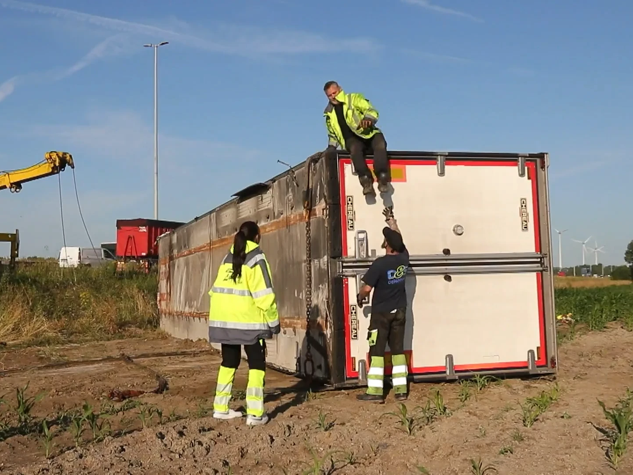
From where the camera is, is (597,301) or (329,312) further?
(597,301)

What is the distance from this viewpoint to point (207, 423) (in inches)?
238

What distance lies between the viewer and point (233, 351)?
20.6 ft

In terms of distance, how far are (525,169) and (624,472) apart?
4.26m

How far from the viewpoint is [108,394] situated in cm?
807

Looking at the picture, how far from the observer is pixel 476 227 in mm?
8007

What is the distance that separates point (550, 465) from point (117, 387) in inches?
223

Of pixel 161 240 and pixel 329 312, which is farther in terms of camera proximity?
pixel 161 240

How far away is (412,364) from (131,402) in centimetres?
299

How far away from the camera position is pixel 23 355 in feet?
43.9

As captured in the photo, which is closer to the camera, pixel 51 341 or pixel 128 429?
pixel 128 429

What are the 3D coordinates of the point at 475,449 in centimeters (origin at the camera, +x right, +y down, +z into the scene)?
(114, 152, 518)

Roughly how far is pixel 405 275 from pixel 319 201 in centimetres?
120

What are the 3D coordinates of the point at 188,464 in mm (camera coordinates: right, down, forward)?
(-865, 1535, 4801)

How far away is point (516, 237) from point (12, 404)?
230 inches

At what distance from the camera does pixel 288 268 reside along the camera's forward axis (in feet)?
28.1

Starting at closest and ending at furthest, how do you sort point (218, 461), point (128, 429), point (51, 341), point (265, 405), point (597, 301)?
point (218, 461) < point (128, 429) < point (265, 405) < point (51, 341) < point (597, 301)

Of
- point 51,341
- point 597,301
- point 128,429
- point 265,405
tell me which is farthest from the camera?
point 597,301

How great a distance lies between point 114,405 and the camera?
7254 millimetres

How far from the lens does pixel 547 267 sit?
8.18 metres

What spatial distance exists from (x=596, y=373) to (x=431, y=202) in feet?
10.6

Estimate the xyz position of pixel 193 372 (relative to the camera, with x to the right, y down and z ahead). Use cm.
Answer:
(-176, 193, 1016)

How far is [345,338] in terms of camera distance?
746cm
